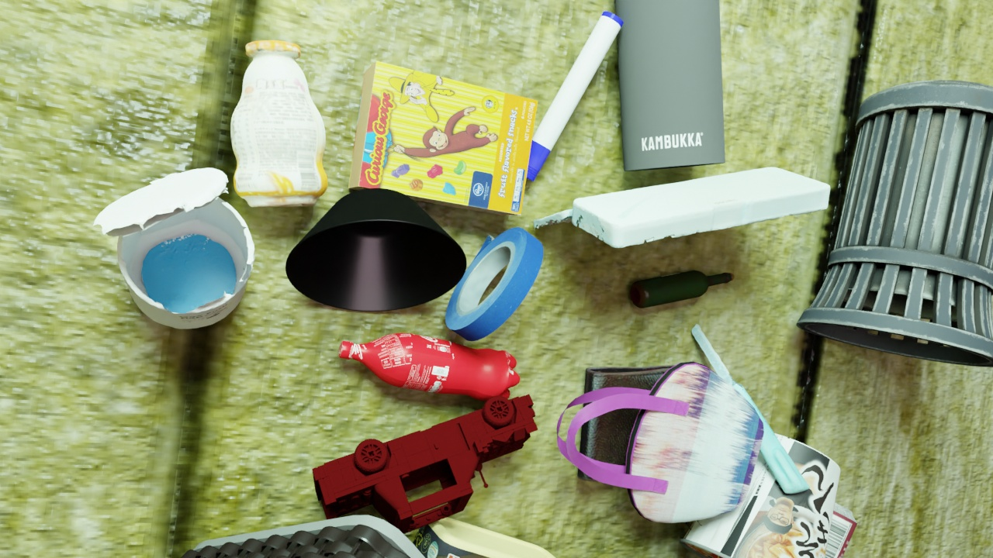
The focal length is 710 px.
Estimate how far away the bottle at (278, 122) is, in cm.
48.3
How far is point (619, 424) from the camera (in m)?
0.621
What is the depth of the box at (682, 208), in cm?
56.4
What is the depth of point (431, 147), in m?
0.519
